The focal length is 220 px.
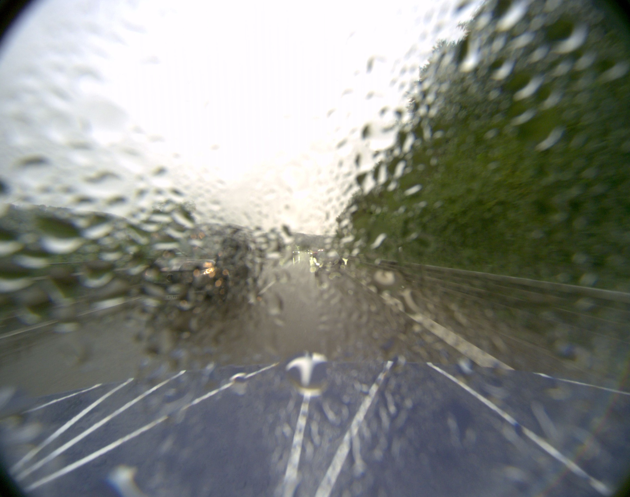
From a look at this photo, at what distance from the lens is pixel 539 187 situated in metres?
5.72

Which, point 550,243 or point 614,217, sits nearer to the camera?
point 614,217

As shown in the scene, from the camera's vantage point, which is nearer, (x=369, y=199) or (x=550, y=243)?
(x=550, y=243)

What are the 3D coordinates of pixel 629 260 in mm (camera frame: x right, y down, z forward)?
(6319, 198, 4468)

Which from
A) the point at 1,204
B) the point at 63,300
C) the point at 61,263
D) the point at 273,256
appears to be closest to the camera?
the point at 63,300

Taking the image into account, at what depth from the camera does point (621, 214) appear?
4570mm

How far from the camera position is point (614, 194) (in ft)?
16.3

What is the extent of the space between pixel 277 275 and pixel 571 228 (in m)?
12.0

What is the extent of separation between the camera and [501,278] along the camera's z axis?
7.21m

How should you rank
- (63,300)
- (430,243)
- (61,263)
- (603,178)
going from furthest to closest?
(61,263) > (430,243) > (63,300) > (603,178)

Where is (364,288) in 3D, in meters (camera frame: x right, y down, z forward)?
(1.93, 1.51, 8.90)

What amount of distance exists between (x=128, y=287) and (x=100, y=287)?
1116 millimetres

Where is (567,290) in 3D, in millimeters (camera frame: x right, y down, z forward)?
(5787, 907, 5102)

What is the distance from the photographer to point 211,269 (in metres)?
6.19

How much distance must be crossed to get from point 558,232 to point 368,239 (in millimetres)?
14997

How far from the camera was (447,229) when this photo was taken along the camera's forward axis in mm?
9972

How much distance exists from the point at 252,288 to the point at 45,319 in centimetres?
558

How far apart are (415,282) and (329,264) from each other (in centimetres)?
717

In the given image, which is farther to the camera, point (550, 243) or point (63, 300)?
point (63, 300)

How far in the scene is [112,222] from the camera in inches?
981

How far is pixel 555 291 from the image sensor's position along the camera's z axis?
5106mm

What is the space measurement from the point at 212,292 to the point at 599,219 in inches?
362

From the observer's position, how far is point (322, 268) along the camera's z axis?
14883 mm
